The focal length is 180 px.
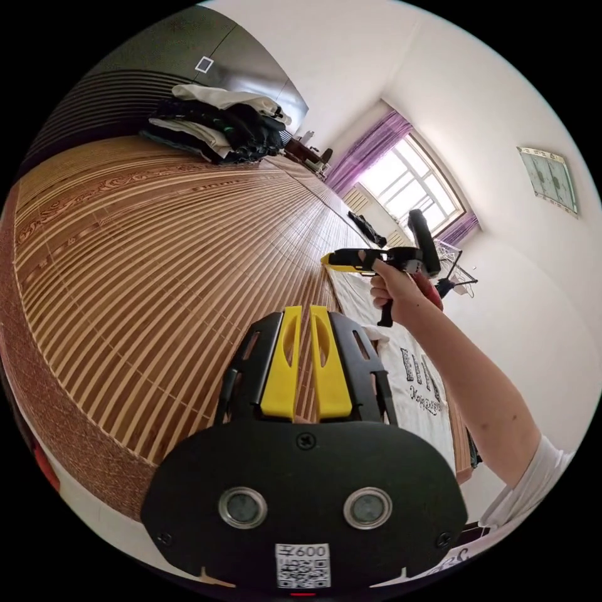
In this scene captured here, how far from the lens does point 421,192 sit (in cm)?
323.2

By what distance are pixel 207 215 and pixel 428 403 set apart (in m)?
0.860

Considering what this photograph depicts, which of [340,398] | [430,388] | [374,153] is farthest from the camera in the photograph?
[374,153]

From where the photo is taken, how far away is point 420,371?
0.563 meters

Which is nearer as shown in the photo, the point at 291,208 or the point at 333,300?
the point at 333,300

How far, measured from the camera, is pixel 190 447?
0.133 feet

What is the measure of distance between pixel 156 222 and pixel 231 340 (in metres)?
0.238

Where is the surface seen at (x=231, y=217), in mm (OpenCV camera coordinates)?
(-162, -199, 350)

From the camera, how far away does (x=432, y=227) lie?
11.832ft

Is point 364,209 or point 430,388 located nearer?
point 430,388

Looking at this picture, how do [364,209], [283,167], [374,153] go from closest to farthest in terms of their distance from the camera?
[283,167], [374,153], [364,209]

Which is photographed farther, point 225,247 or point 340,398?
point 225,247

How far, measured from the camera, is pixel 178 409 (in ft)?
0.433

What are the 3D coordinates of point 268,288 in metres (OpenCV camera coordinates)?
(-0.063, -0.033, 0.315)

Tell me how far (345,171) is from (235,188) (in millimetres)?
4097

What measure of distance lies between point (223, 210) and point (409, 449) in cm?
45.9

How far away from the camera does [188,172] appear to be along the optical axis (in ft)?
1.099

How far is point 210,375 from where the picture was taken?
0.174 meters

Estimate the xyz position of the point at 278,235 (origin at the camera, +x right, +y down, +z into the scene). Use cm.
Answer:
(-6.3, -18.3, 43.7)

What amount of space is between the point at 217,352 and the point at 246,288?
12.0 cm

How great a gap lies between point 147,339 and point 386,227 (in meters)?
4.881

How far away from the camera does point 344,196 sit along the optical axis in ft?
12.036

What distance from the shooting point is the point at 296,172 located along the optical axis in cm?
116.4
